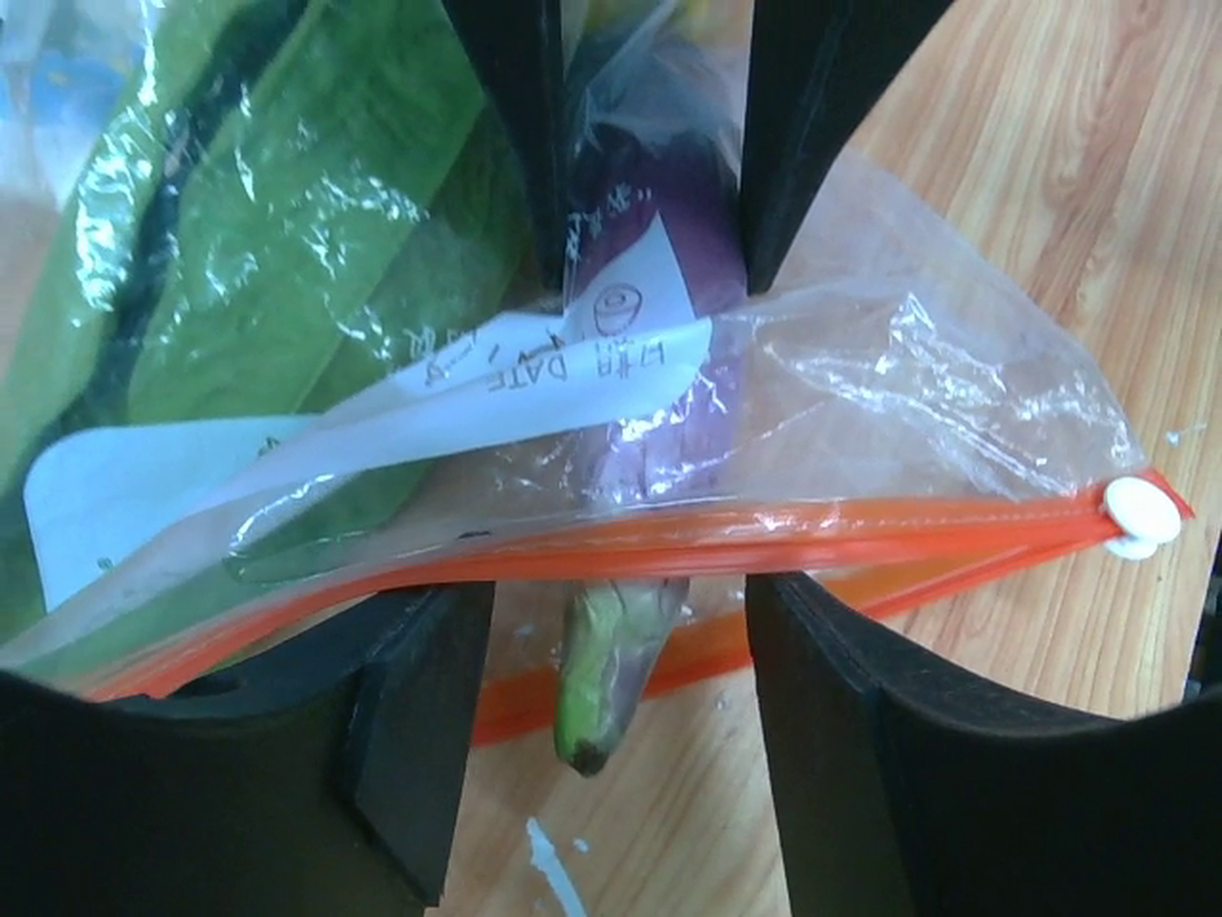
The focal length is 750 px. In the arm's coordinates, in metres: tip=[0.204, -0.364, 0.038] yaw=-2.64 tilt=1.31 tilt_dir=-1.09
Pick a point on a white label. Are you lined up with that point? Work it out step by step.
White label: pixel (527, 377)
Spot straight below the gripper: (618, 558)
Error right in the image: about -0.019 m
Error up in the image: about 0.017 m
Image right, in the arm's axes = (cos(yaw), sin(yaw)) = (cos(-2.64), sin(-2.64)) = (-0.877, -0.481)
Image up, in the arm's axes = (-sin(yaw), cos(yaw)) = (0.481, -0.877)
Move = error right * image right + error up * image up = -0.019 * (-0.877, -0.481) + 0.017 * (0.481, -0.877) = (0.025, -0.006) m
New position = tip + move = (0.204, -0.364) + (0.025, -0.006) = (0.229, -0.370) m
Length of the move = sqrt(0.025^2 + (-0.006)^2) = 0.026 m
Lined up (within 0.02 m)? 0.026 >= 0.02, so no
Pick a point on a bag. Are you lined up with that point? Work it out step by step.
Bag: pixel (298, 392)
Spot straight below the gripper: (618, 558)
Error right in the image: about -0.061 m
Error up in the image: about 0.022 m
Image right, in the arm's axes = (cos(yaw), sin(yaw)) = (cos(-2.64), sin(-2.64)) = (-0.877, -0.481)
Image up, in the arm's axes = (-sin(yaw), cos(yaw)) = (0.481, -0.877)
Move = error right * image right + error up * image up = -0.061 * (-0.877, -0.481) + 0.022 * (0.481, -0.877) = (0.064, 0.010) m
New position = tip + move = (0.204, -0.364) + (0.064, 0.010) = (0.268, -0.354) m
Length of the move = sqrt(0.064^2 + 0.010^2) = 0.065 m
Lined up (within 0.02 m)? 0.065 >= 0.02, so no
